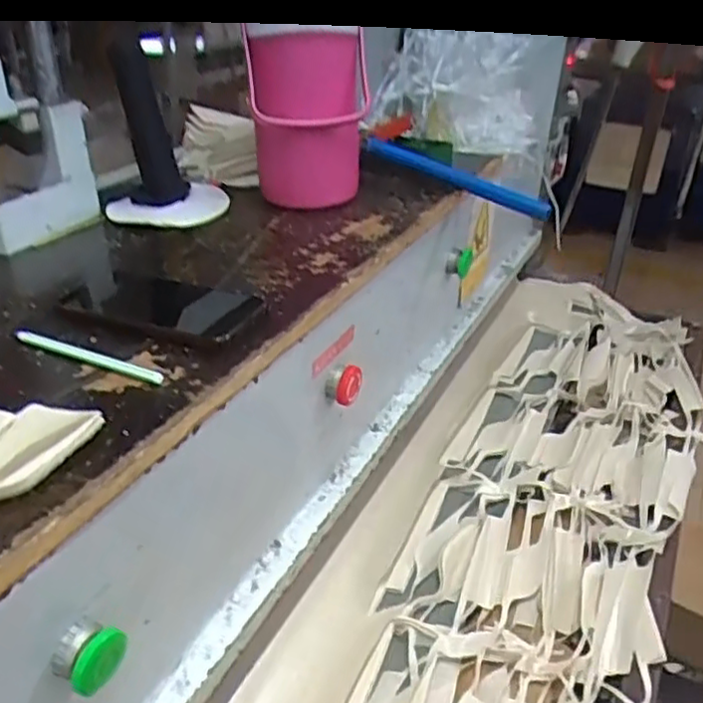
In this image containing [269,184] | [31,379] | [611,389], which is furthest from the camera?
[611,389]

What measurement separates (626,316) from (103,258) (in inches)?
34.37

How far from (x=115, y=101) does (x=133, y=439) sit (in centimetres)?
51.2

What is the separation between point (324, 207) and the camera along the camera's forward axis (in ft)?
2.795

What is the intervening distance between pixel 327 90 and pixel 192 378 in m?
0.563

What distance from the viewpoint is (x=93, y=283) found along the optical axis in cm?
83.1

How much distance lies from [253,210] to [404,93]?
1.984 ft

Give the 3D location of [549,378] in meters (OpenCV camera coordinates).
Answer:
(0.298, 0.041, 1.041)

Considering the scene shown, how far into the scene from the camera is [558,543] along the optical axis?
2.553 ft

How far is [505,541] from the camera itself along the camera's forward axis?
78.4cm

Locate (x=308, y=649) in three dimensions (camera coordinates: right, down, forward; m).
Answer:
(-0.040, 0.276, 0.638)

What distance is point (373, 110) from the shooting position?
1.330 metres

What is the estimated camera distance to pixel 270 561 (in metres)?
0.624

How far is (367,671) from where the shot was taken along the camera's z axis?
631mm

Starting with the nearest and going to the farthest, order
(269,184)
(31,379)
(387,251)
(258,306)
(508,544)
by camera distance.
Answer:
(31,379) → (258,306) → (387,251) → (508,544) → (269,184)

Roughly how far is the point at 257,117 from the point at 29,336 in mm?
401

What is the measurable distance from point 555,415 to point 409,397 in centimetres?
24.4

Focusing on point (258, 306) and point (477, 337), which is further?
point (477, 337)

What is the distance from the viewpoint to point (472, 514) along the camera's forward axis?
31.28 inches

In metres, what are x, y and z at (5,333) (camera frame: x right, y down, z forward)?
(-0.277, -0.015, 0.553)

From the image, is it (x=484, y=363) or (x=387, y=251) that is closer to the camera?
(x=387, y=251)

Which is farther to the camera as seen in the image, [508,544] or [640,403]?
[640,403]

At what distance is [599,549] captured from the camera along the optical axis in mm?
761
